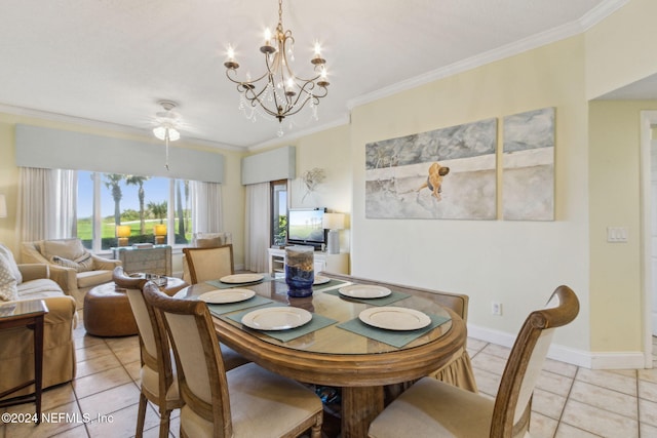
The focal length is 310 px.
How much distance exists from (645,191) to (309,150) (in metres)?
4.16

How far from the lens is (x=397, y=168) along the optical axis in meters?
3.40

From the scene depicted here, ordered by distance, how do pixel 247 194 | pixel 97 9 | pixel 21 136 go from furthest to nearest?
pixel 247 194 > pixel 21 136 > pixel 97 9

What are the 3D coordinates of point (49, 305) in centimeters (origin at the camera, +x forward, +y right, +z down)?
(212, -193, 60)

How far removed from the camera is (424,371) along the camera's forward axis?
102 cm

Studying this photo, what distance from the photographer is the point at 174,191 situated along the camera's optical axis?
5863mm

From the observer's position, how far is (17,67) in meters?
3.00

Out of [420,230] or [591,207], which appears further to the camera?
[420,230]

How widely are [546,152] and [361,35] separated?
5.82ft

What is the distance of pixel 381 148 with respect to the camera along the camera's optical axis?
11.7 ft

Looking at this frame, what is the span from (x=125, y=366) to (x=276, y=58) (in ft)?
9.06

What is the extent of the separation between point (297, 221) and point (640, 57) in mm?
4220

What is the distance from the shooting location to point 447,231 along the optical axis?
3070mm

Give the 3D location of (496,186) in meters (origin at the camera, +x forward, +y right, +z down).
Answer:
(2.74, 1.50, -0.29)

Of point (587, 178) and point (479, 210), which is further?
point (479, 210)

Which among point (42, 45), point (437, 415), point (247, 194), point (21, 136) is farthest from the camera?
point (247, 194)

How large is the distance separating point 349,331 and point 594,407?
1.86 metres

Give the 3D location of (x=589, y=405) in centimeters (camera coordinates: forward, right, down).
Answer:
(192, 164, 117)

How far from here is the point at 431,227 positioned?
3.18 meters

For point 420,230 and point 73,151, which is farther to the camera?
point 73,151

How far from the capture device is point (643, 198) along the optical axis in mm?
2365

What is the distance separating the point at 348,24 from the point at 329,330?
2.25m

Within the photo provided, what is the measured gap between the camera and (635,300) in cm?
238
